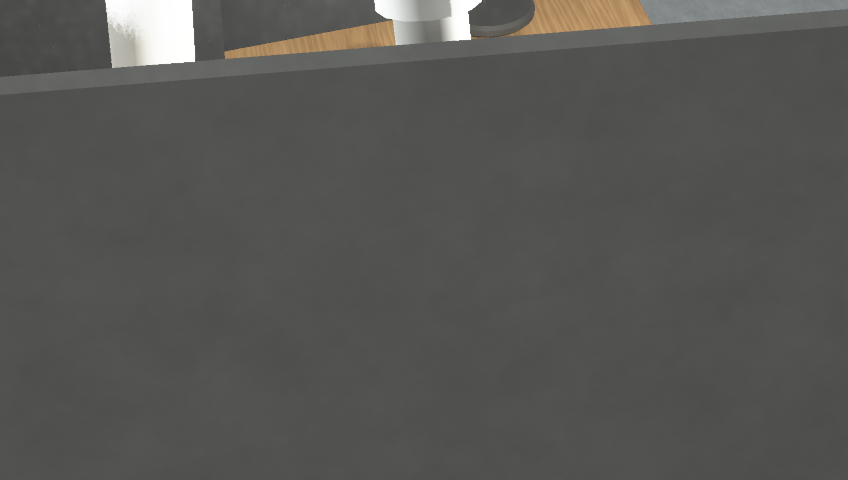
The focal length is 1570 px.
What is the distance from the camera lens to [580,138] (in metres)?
1.017

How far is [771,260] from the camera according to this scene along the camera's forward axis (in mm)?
1112

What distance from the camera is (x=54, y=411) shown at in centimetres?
108.6

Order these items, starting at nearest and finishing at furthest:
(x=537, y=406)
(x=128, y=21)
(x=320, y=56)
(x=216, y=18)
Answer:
(x=320, y=56) → (x=537, y=406) → (x=128, y=21) → (x=216, y=18)

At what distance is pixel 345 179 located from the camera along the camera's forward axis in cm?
100.5

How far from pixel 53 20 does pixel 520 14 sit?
2.233 feet

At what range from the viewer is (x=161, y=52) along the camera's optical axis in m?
1.355

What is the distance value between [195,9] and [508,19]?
526mm

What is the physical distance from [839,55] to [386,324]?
35.1cm

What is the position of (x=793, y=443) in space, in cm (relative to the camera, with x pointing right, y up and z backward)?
(29.1, -16.0, -123.7)

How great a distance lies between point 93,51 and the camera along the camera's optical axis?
1777 millimetres

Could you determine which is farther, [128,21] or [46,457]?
[128,21]

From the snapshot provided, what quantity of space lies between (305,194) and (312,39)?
1143mm

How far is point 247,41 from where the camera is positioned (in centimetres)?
184.3

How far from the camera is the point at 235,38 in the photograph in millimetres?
1835

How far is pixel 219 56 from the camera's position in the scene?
1.810 metres

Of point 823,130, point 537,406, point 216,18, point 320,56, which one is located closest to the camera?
point 320,56

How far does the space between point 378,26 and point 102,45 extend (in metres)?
0.485

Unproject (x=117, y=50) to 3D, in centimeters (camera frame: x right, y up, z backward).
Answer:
(-26.5, 16.4, -136.3)

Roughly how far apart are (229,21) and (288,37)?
7.8 cm

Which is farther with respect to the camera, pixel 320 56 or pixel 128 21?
pixel 128 21

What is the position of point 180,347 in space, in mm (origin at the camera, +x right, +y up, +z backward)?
(-166, -73, -1069)
